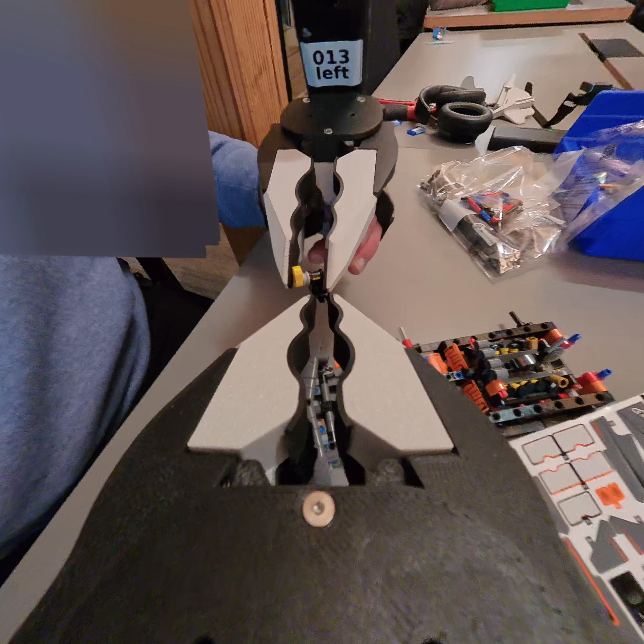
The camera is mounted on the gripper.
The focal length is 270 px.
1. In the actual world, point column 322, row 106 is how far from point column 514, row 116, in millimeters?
601 millimeters.
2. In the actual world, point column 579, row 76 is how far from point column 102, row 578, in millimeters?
1179 millimeters.
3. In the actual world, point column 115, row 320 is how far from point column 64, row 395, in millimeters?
82 millimeters.
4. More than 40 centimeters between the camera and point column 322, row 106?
No.
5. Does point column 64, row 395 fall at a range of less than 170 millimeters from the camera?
No.
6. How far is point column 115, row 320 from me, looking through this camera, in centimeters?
28.5 centimeters.
